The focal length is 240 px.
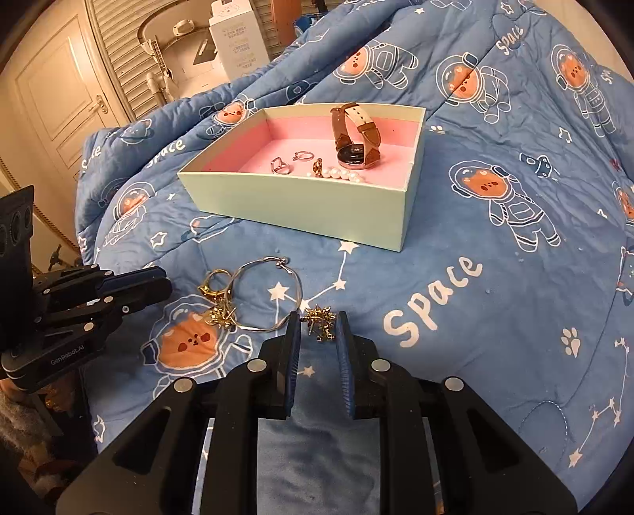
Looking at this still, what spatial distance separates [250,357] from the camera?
12.4cm

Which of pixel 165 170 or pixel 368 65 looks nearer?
pixel 368 65

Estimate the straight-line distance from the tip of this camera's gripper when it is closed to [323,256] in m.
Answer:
0.048

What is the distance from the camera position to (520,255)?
0.405 ft

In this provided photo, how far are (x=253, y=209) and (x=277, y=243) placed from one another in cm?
3.5

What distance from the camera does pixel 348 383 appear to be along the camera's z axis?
0.075m

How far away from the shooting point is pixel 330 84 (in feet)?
0.905

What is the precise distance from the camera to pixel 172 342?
134 millimetres

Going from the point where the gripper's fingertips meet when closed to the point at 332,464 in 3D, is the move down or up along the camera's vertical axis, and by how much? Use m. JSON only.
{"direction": "down", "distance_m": 0.060}

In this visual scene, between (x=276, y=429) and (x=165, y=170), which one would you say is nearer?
(x=276, y=429)

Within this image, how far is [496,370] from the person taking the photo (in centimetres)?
9.0

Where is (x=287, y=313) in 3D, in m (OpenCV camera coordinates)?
(-0.017, 0.034, 0.140)

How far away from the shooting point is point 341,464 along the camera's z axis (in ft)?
0.266

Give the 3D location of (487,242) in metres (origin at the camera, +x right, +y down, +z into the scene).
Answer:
(0.116, -0.009, 0.137)

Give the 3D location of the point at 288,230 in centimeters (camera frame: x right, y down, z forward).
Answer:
(-2.1, -1.9, 18.1)

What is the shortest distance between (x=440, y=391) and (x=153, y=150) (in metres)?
0.428

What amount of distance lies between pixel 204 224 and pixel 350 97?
0.250m

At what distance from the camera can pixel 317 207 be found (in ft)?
0.497

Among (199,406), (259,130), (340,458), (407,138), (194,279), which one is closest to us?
(199,406)

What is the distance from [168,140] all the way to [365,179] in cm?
31.1

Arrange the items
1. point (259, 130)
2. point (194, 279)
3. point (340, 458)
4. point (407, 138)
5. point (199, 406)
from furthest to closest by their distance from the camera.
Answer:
point (259, 130) > point (407, 138) > point (194, 279) > point (340, 458) > point (199, 406)

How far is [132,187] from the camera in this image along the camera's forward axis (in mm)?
263

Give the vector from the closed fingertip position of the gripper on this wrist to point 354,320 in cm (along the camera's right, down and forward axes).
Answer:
(2.0, -0.1, 0.0)

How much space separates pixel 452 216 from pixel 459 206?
1.4 cm

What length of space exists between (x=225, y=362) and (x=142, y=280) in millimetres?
83

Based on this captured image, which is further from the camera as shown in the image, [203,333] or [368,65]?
[368,65]

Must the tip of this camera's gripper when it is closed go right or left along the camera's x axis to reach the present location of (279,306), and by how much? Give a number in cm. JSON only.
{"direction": "left", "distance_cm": 2.3}
